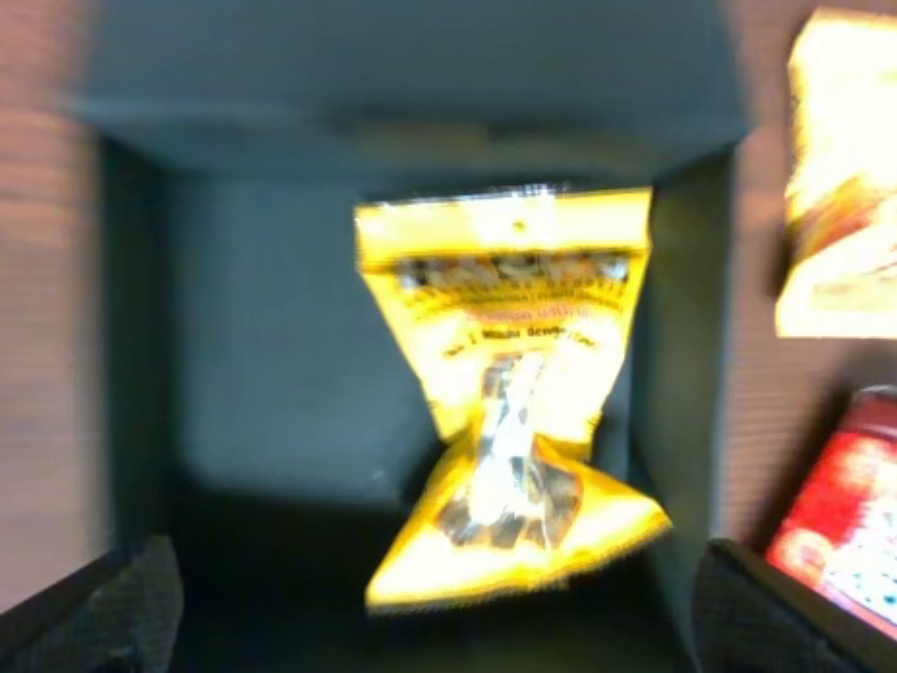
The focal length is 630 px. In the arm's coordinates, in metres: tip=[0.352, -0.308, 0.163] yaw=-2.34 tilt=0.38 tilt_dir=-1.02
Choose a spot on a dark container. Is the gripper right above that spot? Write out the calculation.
Dark container: pixel (277, 109)
Where the gripper would land: (388, 394)
Error right in the picture ≈ -0.035 m
Error up in the picture ≈ 0.094 m
Picture right, in the arm's axes = (cos(yaw), sin(yaw)) = (cos(-2.34), sin(-2.34)) = (-0.696, -0.718)
Picture up, in the arm's axes = (-sin(yaw), cos(yaw)) = (0.718, -0.696)
Move = error right · picture right + error up · picture up = -0.035 · (-0.696, -0.718) + 0.094 · (0.718, -0.696) = (0.092, -0.040) m
New position = tip + move = (0.352, -0.308) + (0.092, -0.040) = (0.444, -0.348) m
Distance to move = √(0.092² + (-0.040)²) = 0.100 m
Lined up (within 0.02 m)? 0.100 ≥ 0.02, so no
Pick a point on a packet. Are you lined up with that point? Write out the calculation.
Packet: pixel (499, 271)
Where the gripper would land: (388, 394)
Error right in the picture ≈ 0.041 m
Error up in the picture ≈ 0.051 m
Picture right, in the arm's axes = (cos(yaw), sin(yaw)) = (cos(-2.34), sin(-2.34)) = (-0.696, -0.718)
Picture up, in the arm's axes = (-sin(yaw), cos(yaw)) = (0.718, -0.696)
Move = error right · picture right + error up · picture up = 0.041 · (-0.696, -0.718) + 0.051 · (0.718, -0.696) = (0.008, -0.065) m
New position = tip + move = (0.352, -0.308) + (0.008, -0.065) = (0.360, -0.373) m
Distance to move = √(0.008² + (-0.065)²) = 0.065 m
Lined up (within 0.02 m)? 0.065 ≥ 0.02, so no
